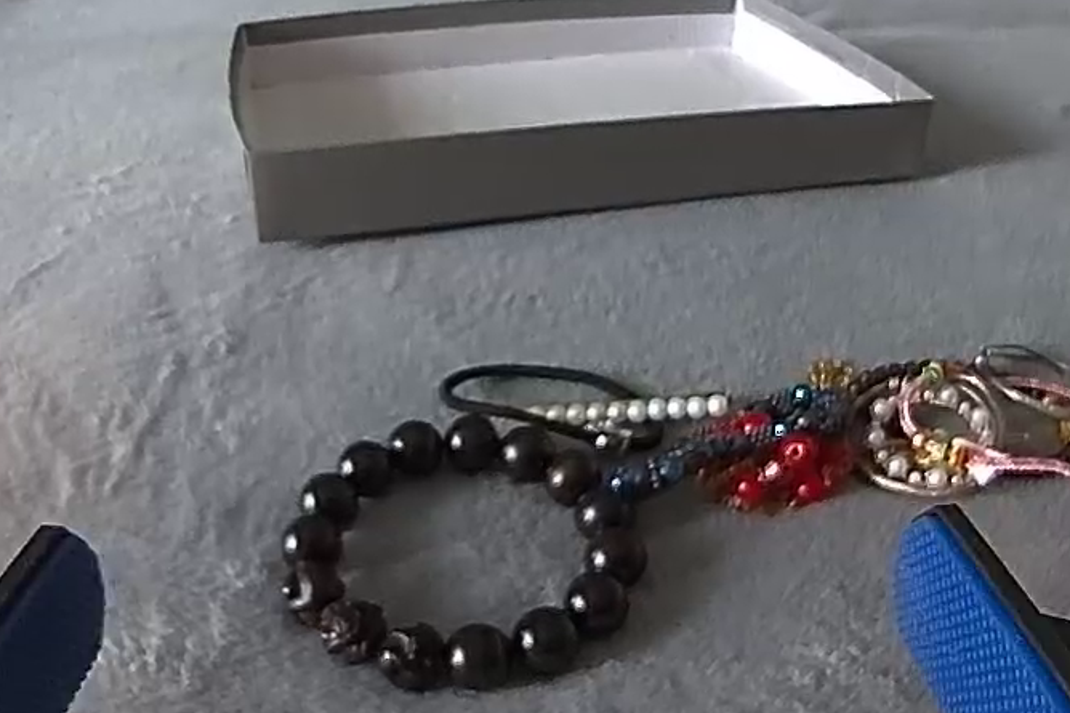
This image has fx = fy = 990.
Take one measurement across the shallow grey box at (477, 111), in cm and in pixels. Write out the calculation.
Real size ≈ 31.2 cm
Opposite edges: (239, 135), (892, 71)
Apparent size = √((892 - 239)² + (135 - 71)²) = 656 px
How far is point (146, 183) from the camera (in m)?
0.41
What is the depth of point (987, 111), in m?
0.49
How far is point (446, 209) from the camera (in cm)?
36.1
